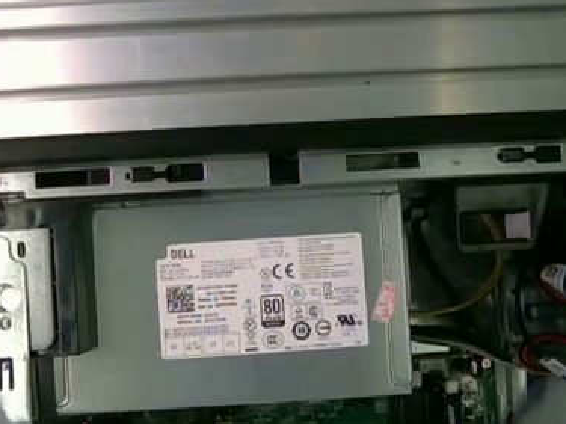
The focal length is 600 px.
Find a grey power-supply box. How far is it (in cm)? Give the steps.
Location: (237, 296)
Edge pixels: (95, 307), (404, 288)
Span in pixels = √((404 − 95)² + (307 − 288)²) = 310 px
Real span ≈ 11.6 cm
Depth = focal length × real span ÷ span in pixels = 600 × 11.6 ÷ 310 = 22.5 cm
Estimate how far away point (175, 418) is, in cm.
36.1
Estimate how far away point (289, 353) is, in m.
0.223
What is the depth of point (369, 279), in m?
0.225
